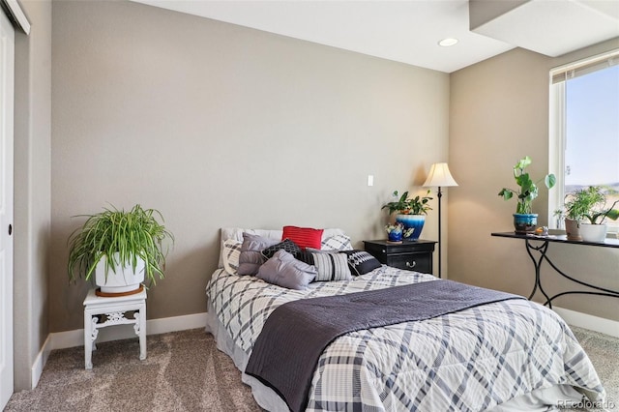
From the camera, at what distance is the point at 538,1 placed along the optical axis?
2.46 meters

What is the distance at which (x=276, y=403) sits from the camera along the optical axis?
1760 millimetres

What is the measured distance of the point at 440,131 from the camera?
4.41 meters

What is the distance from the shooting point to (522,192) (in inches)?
131

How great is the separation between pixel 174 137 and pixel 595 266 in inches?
145

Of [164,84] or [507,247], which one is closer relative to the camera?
[164,84]

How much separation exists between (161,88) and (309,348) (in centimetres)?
240

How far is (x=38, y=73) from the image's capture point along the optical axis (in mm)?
2275

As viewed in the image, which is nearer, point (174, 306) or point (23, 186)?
point (23, 186)

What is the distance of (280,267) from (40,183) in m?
1.63

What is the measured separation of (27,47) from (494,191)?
4096 millimetres

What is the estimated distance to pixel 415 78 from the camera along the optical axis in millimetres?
4211

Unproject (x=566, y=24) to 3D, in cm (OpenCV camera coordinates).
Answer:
(192, -135, 275)

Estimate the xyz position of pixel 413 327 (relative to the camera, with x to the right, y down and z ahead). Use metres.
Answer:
(0.47, 0.54, 1.65)

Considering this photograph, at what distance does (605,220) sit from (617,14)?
1.58m

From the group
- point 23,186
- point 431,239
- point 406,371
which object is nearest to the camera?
point 406,371

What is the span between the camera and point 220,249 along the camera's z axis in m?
3.18

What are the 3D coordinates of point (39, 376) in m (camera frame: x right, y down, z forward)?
(-1.62, 1.03, 2.21)

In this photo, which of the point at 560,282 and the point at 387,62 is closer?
the point at 560,282

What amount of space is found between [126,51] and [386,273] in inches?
104

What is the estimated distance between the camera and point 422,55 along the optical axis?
12.7 ft

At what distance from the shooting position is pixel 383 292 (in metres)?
2.22

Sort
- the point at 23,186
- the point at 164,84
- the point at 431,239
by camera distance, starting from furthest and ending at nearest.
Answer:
1. the point at 431,239
2. the point at 164,84
3. the point at 23,186
